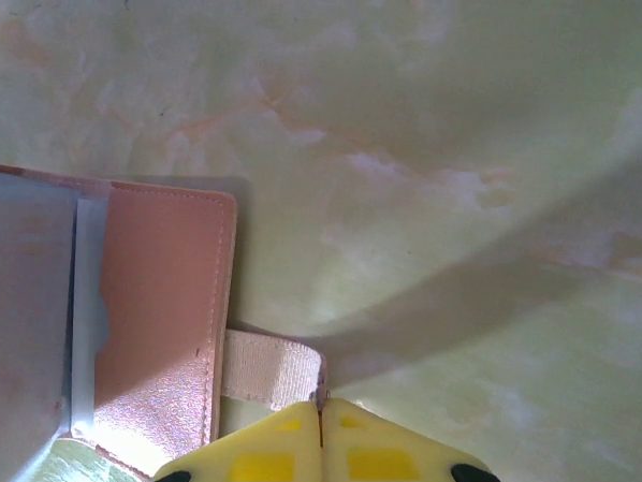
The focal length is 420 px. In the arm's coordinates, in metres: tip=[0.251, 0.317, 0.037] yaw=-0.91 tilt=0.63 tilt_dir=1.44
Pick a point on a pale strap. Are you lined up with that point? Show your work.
Pale strap: at (272, 370)
Where the gripper would land if it went straight down: (358, 390)
Error right in the picture ~ -0.027 m
Error up in the picture ~ 0.003 m
Picture right, in the arm's axes = (cos(yaw), sin(yaw)) = (cos(-0.91), sin(-0.91)) = (0.614, -0.790)
Picture up, in the arm's axes = (-sin(yaw), cos(yaw)) = (0.790, 0.614)
Move = error right * picture right + error up * picture up = -0.027 * (0.614, -0.790) + 0.003 * (0.790, 0.614) = (-0.014, 0.023) m
Goal = tip + move = (0.251, 0.317) + (-0.014, 0.023) = (0.237, 0.340) m
Length of the move = sqrt((-0.014)**2 + 0.023**2) = 0.027 m
Lined up (within 0.02 m)? 0.027 >= 0.02, so no
